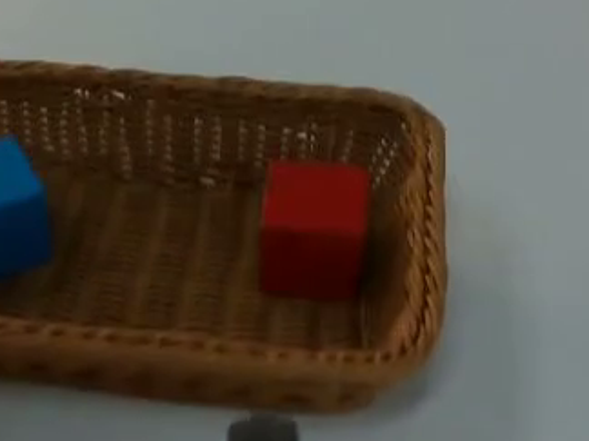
Query: Not the length, the width: how wide is the red cube? Report lengths in mm.
Result: 48 mm.
Query: Say how far the red cube at (315, 204) is from the basket at (146, 305). Report lengths in mm.
Result: 100 mm.
Query: distance camera the basket
Report lengths in mm.
Result: 553 mm.
